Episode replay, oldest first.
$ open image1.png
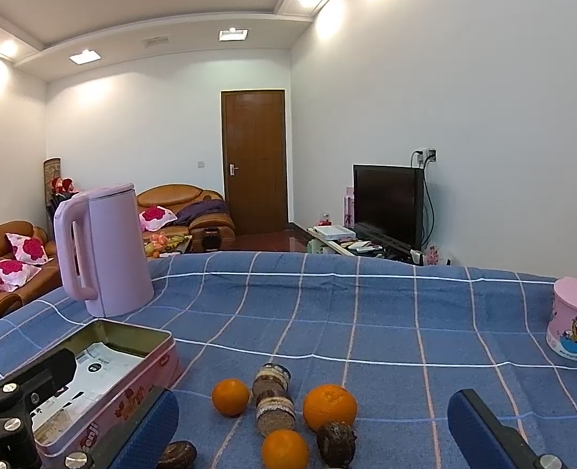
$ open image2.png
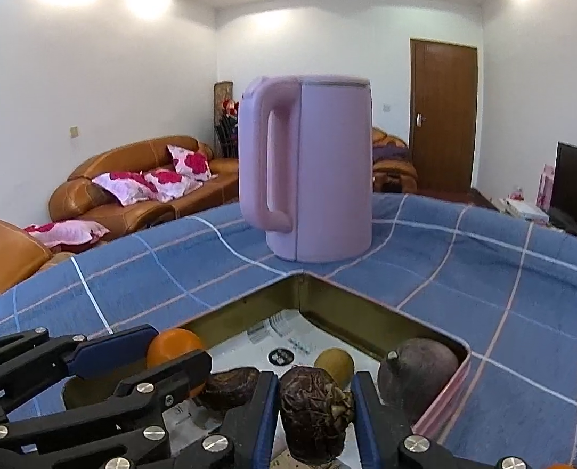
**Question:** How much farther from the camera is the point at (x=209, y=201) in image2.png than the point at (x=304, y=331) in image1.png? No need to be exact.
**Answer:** 212 cm

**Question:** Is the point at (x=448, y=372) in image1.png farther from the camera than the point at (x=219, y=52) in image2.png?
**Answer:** No

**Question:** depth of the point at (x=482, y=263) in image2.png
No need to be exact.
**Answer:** 32 cm

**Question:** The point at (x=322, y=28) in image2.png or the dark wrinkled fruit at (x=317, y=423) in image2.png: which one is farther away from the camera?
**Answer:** The point at (x=322, y=28) in image2.png

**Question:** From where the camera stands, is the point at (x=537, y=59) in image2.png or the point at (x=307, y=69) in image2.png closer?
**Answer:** The point at (x=537, y=59) in image2.png

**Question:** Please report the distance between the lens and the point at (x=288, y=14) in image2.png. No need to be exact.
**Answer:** 375 cm

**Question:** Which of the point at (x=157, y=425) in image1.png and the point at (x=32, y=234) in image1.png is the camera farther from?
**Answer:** The point at (x=32, y=234) in image1.png

